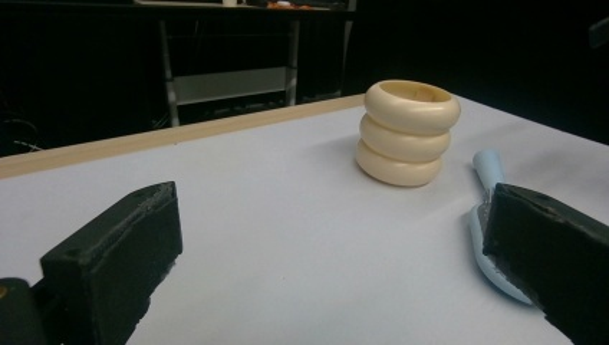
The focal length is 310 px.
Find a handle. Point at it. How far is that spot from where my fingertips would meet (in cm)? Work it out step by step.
Where the fingertips would meet: pixel (331, 193), depth ≈ 11.4 cm
Handle: pixel (487, 161), depth ≈ 37.9 cm
Ahead = object depth - fingertip depth = 37.9 - 11.4 = 26.5 cm
Right of the fingertips ≈ 21.4 cm
Down from the fingertips ≈ -2.1 cm
Total distance = √(ahead² + right² + down²) = √(26.5² + 21.4² + (-2.1)²) = 34.1 cm
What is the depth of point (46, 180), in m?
0.318
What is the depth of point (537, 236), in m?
0.072
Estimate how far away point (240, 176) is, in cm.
35.2
